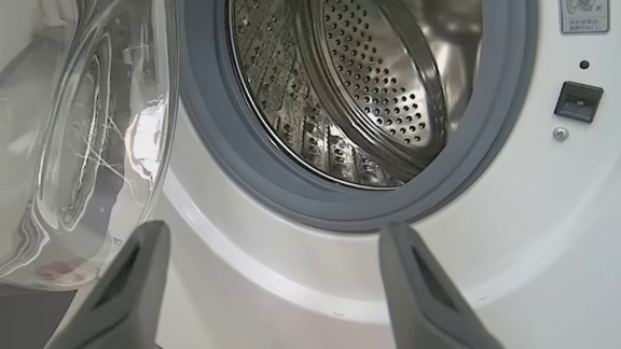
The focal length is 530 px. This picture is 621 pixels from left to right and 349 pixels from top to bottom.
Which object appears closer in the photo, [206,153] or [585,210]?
[585,210]

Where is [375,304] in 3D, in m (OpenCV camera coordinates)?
(0.057, 0.119, 0.486)

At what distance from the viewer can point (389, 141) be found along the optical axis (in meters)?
0.847

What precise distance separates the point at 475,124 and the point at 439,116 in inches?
16.76

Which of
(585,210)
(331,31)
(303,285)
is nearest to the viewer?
(585,210)

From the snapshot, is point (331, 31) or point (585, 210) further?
point (331, 31)

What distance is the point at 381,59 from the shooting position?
811 mm

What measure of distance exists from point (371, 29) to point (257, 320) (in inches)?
18.25

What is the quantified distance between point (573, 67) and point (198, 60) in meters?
0.343

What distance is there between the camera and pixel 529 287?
385 mm

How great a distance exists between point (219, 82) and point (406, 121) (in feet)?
1.170

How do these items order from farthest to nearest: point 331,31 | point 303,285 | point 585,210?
1. point 331,31
2. point 303,285
3. point 585,210

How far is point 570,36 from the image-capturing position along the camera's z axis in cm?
33.8

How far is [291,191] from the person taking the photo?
52.0cm

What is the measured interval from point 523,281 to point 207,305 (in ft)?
1.200

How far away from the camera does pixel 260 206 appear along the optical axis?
0.537 m

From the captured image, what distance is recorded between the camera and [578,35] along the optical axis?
33.6 centimetres

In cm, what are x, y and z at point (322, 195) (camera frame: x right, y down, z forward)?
(0.9, 2.1, 50.8)

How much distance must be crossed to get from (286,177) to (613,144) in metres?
0.291

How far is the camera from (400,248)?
9.7 cm

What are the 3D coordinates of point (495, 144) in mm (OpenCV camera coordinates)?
(127, -20, 384)

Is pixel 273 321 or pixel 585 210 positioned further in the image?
pixel 273 321

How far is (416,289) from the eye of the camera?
88 mm
